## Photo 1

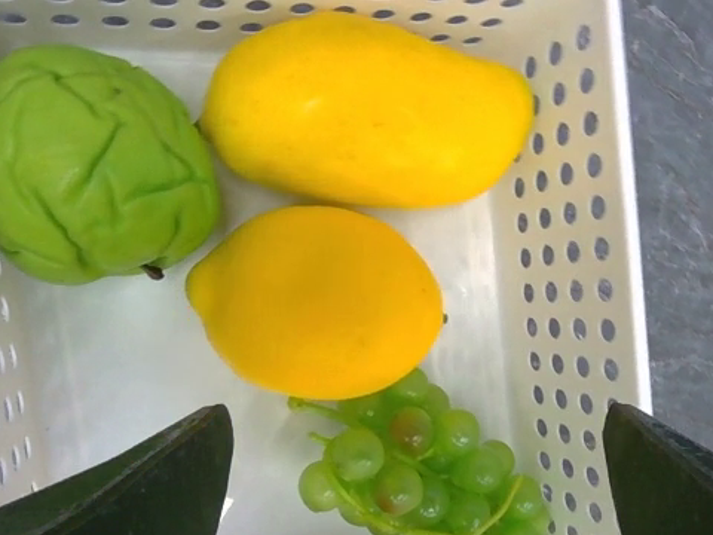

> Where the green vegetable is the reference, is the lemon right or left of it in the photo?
Right
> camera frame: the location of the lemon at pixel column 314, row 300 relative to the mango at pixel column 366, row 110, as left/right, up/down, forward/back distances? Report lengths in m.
Left 0.016 metres, down 0.063 metres and back 0.008 metres
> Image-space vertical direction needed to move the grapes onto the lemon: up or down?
Up
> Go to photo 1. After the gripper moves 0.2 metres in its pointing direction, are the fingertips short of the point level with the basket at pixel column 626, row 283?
No
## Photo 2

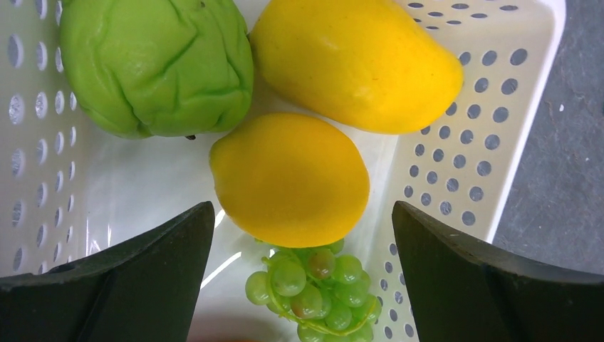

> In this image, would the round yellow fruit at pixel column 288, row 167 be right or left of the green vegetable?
Right
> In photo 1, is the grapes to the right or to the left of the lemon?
Right
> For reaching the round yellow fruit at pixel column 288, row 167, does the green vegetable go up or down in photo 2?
Down
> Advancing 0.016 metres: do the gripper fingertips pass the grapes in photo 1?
No
